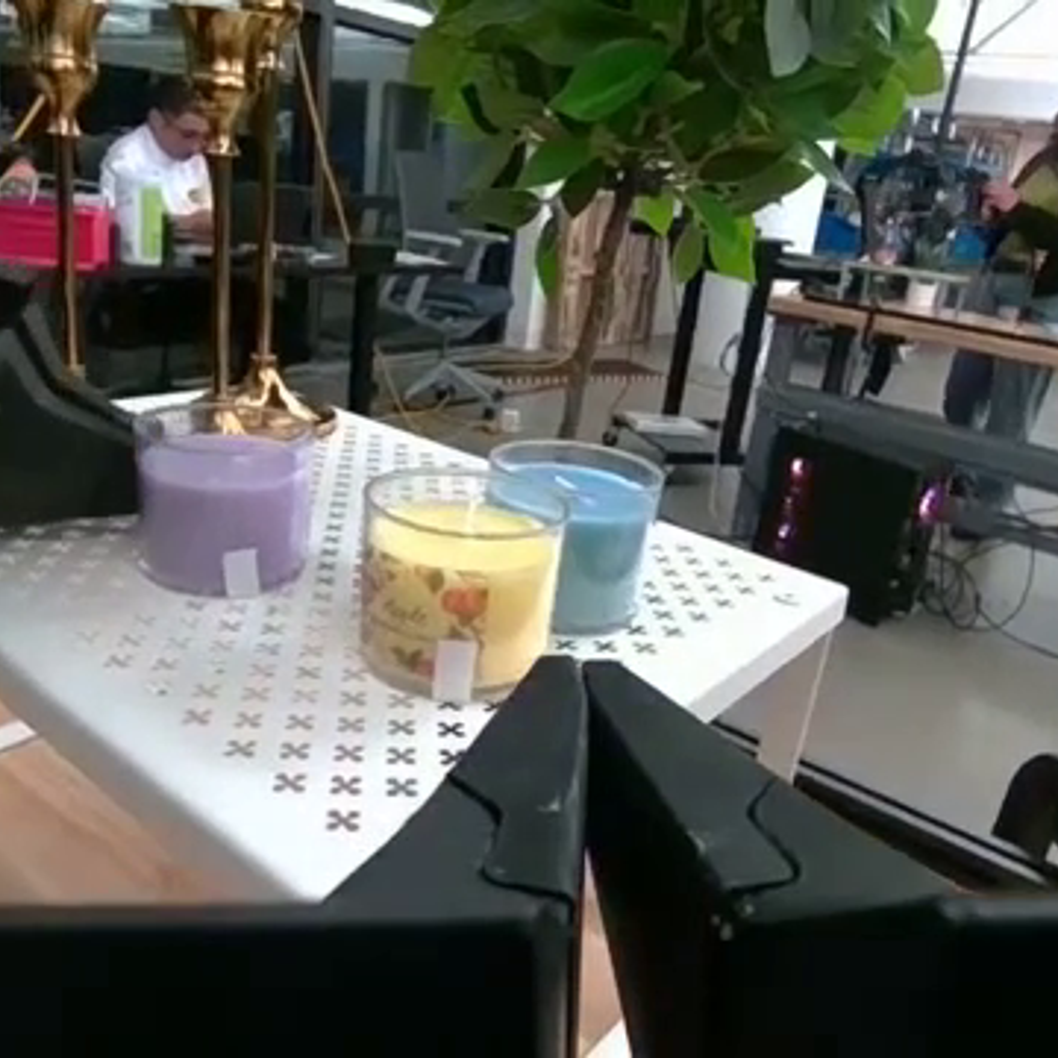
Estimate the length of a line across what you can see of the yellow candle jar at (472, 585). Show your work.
Physical span ≈ 4.6 cm
Opposite edges: (361, 580), (552, 589)
Span in pixels = √((552 − 361)² + (589 − 580)²) = 191 px
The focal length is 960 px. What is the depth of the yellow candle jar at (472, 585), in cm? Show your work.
Distance from the camera = focal length × physical span ÷ span in pixels = 960 × 4.6 ÷ 191 = 23.1 cm
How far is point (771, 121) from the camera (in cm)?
34.0
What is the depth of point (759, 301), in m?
3.546
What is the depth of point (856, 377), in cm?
351.8
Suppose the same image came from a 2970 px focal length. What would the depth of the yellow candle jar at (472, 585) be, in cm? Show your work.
Distance from the camera = focal length × physical span ÷ span in pixels = 2970 × 4.6 ÷ 191 = 71.5 cm
